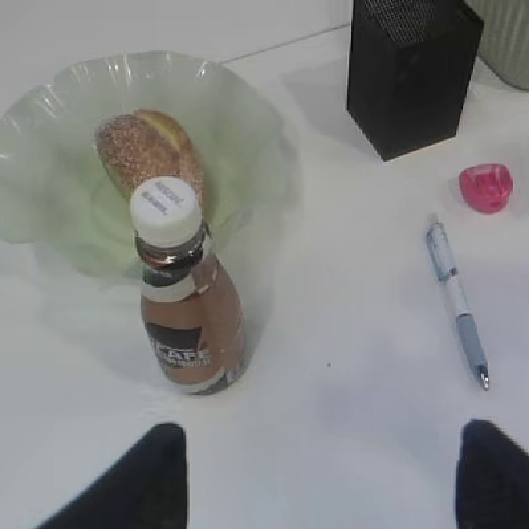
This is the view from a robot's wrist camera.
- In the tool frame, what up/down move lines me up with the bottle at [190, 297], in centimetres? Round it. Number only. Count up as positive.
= -5
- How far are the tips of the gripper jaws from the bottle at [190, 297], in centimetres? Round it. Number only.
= 24
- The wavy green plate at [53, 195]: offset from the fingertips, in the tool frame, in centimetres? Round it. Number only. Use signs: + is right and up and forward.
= (-20, -4, 39)
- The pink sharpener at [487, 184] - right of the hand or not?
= yes
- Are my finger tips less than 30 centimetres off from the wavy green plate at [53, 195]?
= no
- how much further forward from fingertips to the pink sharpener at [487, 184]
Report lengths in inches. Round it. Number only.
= 16
